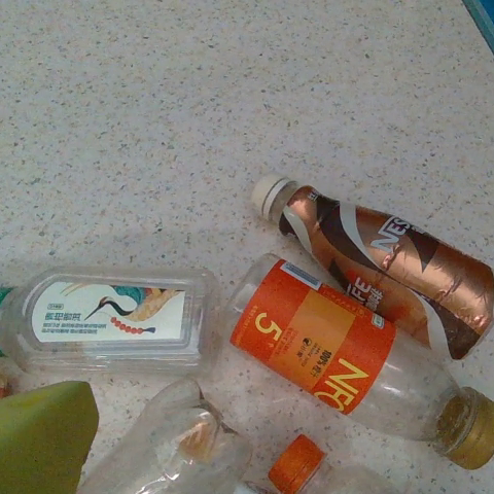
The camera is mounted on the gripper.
From the camera's view, which side of the orange-label bottle at (317, 337) should I push, right or left, to slide it away from the brown bottle at (443, 295)?

Right

A crop window is centered on the brown bottle at (443, 295). To re-center it on the orange-label bottle at (317, 337), which way should it slide, right or left?

Left

